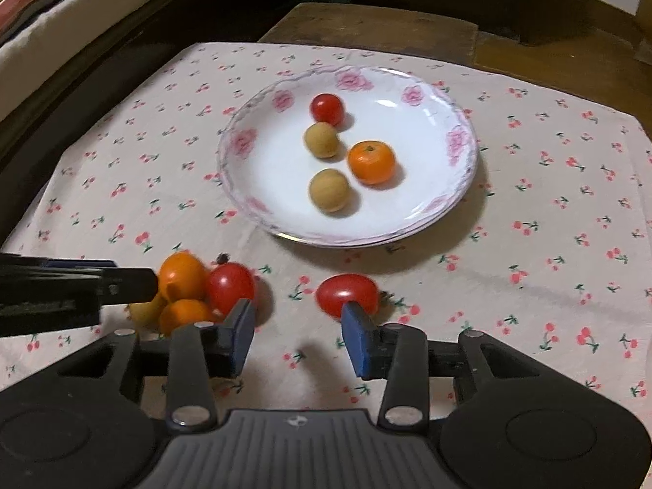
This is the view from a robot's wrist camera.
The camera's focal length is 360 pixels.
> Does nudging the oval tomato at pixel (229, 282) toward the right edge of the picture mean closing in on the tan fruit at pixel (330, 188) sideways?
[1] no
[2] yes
2
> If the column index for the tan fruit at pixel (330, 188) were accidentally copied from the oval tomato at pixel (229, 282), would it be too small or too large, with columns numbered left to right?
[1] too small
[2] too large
1
